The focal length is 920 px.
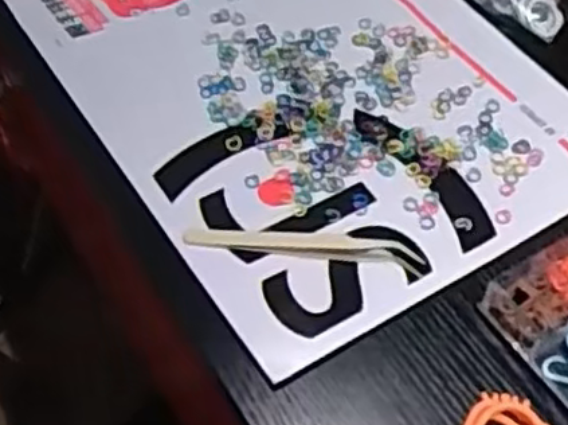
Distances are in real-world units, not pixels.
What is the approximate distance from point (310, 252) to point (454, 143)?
109 mm

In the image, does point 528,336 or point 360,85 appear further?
point 360,85

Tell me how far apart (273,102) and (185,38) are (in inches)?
3.08

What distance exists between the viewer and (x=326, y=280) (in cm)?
45.7

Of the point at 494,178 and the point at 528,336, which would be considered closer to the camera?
the point at 528,336

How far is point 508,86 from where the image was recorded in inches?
21.08

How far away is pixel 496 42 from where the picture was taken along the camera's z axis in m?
0.558

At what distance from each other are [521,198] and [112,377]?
596 mm

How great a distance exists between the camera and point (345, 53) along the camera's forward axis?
555 millimetres

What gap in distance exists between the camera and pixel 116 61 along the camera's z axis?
21.71 inches

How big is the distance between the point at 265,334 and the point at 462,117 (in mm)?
176

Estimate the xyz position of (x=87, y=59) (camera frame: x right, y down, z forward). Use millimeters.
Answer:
(-117, -91, 555)

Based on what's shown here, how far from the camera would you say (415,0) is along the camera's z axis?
590 millimetres

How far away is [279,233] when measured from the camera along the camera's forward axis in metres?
0.468

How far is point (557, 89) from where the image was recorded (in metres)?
0.534

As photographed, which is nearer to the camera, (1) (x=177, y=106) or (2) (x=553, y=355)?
(2) (x=553, y=355)

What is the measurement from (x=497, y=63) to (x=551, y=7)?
0.181ft

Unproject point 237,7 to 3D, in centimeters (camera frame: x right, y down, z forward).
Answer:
(-2.9, -12.9, 58.3)

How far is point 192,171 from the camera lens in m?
0.499

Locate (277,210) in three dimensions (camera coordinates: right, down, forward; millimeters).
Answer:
(-3, -1, 487)

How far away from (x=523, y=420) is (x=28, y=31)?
36.8 centimetres
